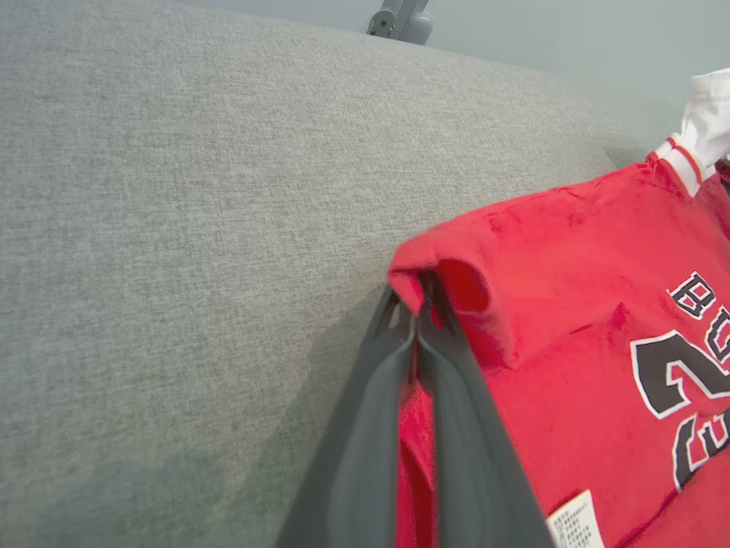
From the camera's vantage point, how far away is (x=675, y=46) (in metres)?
0.709

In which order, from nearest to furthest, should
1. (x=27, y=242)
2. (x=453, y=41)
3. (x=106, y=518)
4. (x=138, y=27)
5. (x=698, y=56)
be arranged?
(x=106, y=518)
(x=27, y=242)
(x=138, y=27)
(x=453, y=41)
(x=698, y=56)

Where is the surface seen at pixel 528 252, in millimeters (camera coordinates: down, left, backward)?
(-12, -91, -197)

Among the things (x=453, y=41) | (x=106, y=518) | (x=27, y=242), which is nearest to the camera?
(x=106, y=518)

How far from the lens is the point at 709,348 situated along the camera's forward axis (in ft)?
0.706

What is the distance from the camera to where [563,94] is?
0.330 metres

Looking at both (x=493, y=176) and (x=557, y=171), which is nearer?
(x=493, y=176)

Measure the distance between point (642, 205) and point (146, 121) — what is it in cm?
30.9

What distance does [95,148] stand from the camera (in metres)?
0.149

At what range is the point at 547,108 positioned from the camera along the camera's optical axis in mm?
297

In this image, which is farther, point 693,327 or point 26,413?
point 693,327

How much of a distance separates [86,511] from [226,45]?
8.49 inches

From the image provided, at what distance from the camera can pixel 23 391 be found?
0.110 metres

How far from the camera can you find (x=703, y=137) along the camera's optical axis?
24.1 cm

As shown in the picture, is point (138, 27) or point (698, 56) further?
point (698, 56)

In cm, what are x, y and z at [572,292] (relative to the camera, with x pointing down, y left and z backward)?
(1.0, -11.3, -19.2)

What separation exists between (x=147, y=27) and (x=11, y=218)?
128mm

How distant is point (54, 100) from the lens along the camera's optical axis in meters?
0.153

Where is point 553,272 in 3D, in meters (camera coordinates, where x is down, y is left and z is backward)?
(-0.001, -0.104, -0.195)

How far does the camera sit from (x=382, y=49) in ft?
0.857

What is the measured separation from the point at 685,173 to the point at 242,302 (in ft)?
1.067

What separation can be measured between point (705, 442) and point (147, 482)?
0.851 feet

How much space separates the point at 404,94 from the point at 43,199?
191 millimetres
